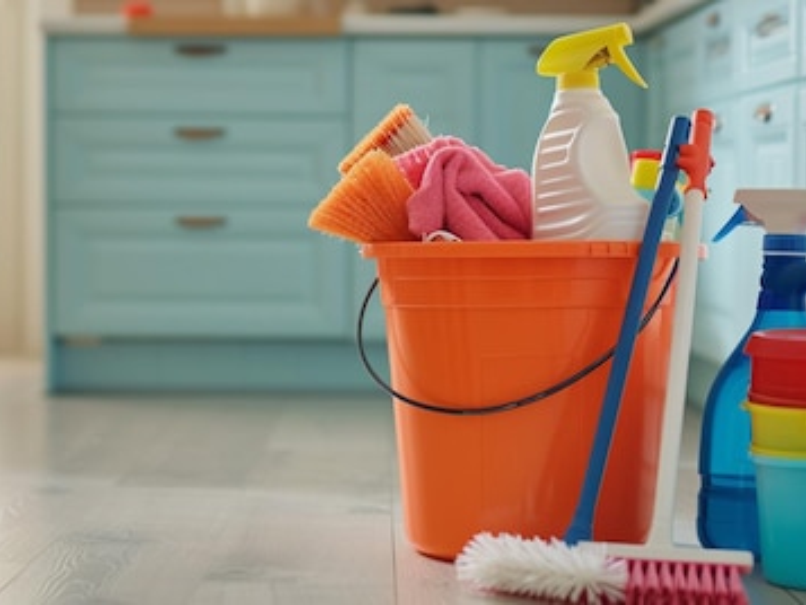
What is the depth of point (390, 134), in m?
1.875
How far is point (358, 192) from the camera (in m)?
1.727
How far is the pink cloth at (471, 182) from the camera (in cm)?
171.5
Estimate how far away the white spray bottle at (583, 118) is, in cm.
168.5
